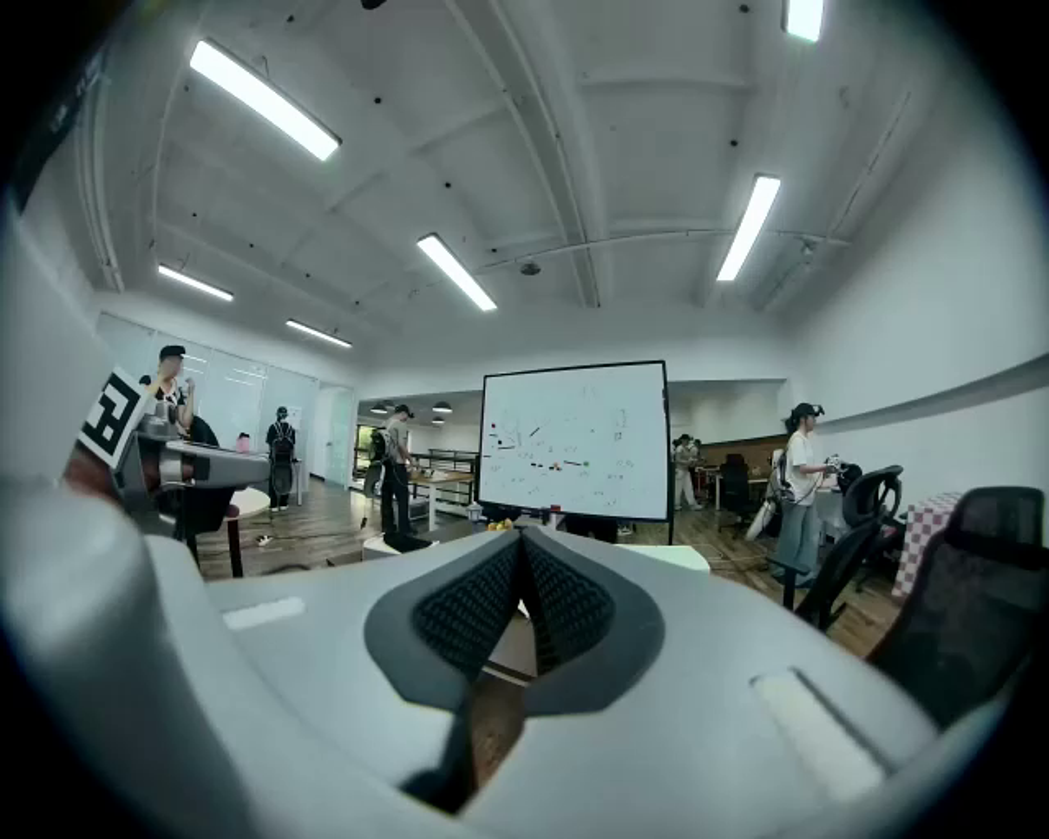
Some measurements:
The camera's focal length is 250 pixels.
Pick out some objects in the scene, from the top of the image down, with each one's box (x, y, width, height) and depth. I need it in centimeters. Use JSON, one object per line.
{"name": "ceiling light", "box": [416, 234, 81, 77], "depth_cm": 176.1}
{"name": "whiteboard", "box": [479, 362, 191, 159], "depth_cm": 140.4}
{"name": "black backpack", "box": [369, 428, 19, 36], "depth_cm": 258.2}
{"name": "black office chair", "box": [720, 454, 41, 83], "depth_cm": 290.6}

